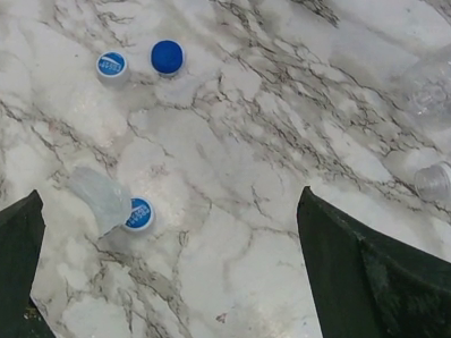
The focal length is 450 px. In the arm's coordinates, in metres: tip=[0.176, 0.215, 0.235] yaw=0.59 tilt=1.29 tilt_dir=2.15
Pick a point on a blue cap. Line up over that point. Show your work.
Blue cap: at (168, 55)
Spot straight below the gripper: (171, 286)
Error right in the image: about -0.005 m
Error up in the image: about 0.205 m
Image right, in the arm's axes = (cos(yaw), sin(yaw)) = (cos(0.59), sin(0.59)) = (0.831, 0.556)
Image up, in the arm's axes = (-sin(yaw), cos(yaw)) = (-0.556, 0.831)
Move = error right * image right + error up * image up = -0.005 * (0.831, 0.556) + 0.205 * (-0.556, 0.831) = (-0.118, 0.168) m
New position = tip + move = (0.176, 0.215) + (-0.118, 0.168) = (0.058, 0.383) m
Distance to move = sqrt((-0.118)^2 + 0.168^2) = 0.205 m
Already lined up (within 0.02 m)? 0.205 >= 0.02, so no
